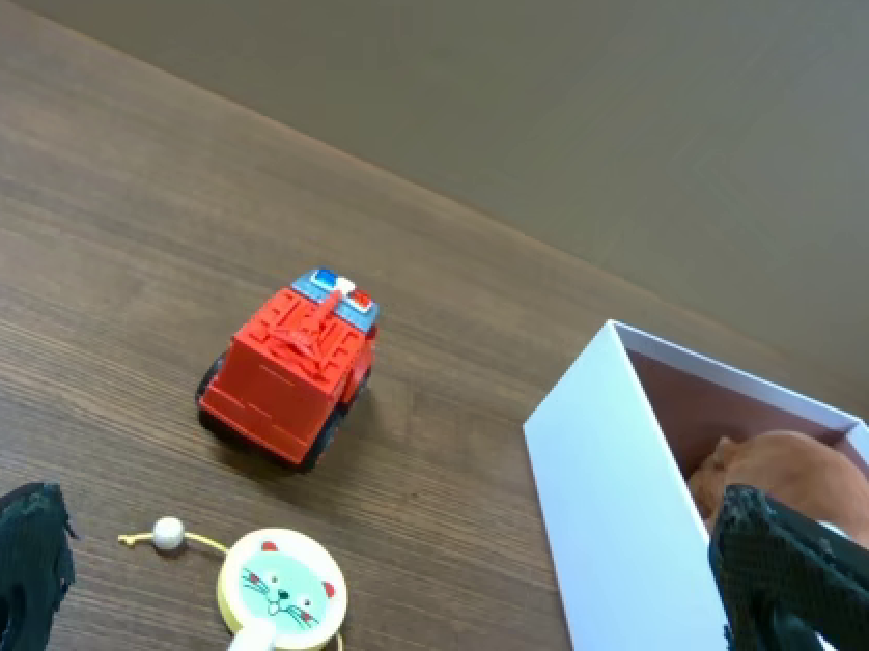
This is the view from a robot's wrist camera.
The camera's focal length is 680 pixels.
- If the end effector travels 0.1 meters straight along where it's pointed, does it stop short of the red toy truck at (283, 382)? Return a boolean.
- True
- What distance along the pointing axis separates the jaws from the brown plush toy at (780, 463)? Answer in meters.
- 0.204 meters.
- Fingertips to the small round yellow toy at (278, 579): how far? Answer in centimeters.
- 18.6 centimeters.
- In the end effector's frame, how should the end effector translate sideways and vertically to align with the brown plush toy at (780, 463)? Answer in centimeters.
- Right: 20.5 centimeters; down: 17.1 centimeters.
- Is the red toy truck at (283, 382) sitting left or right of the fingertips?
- Left.
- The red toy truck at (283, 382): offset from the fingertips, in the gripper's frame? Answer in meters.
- Left: 0.044 meters; down: 0.084 meters; forward: 0.153 meters.
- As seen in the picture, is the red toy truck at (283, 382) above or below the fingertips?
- Above.
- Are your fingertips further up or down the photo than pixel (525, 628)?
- Up.
